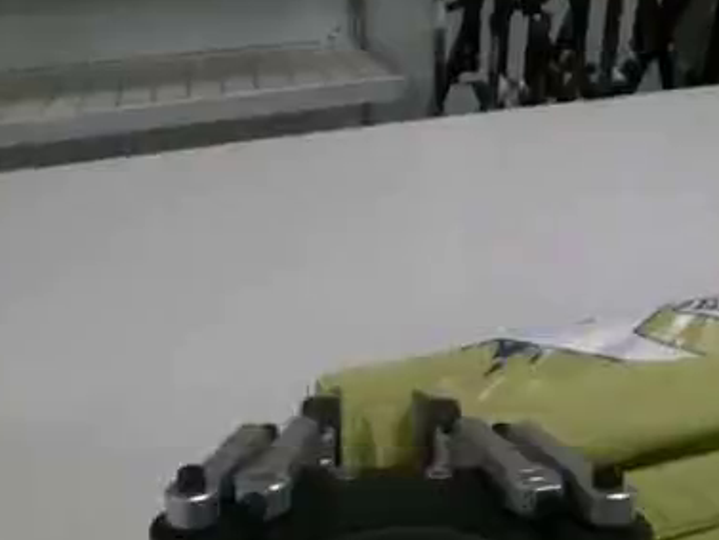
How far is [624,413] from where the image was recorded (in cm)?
25.4

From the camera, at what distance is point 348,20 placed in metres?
1.304

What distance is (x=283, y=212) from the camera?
444 mm

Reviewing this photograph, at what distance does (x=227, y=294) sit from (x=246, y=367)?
0.069 metres

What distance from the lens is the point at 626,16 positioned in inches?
53.81

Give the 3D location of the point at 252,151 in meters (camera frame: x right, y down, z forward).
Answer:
(-0.096, -0.106, 0.559)

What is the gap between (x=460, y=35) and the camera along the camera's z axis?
1.291 m

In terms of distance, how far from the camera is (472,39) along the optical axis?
49.05 inches

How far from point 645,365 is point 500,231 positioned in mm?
148

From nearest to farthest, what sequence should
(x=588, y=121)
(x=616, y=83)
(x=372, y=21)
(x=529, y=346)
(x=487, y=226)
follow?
(x=529, y=346) → (x=487, y=226) → (x=588, y=121) → (x=372, y=21) → (x=616, y=83)

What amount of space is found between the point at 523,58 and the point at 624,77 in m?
0.376

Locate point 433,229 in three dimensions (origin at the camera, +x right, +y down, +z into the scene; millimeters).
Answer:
(48, -26, 412)

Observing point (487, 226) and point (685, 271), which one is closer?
point (685, 271)

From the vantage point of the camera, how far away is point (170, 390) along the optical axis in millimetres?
280

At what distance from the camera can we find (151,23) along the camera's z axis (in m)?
1.227

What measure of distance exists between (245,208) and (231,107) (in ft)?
1.902

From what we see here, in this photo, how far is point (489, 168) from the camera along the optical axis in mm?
503

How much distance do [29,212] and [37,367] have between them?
206 mm

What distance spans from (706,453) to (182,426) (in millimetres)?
207

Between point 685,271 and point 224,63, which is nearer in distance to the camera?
point 685,271

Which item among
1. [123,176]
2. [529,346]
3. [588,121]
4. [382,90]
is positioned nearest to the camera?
[529,346]

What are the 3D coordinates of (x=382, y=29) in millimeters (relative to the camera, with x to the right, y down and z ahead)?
(41, -439, 1139)
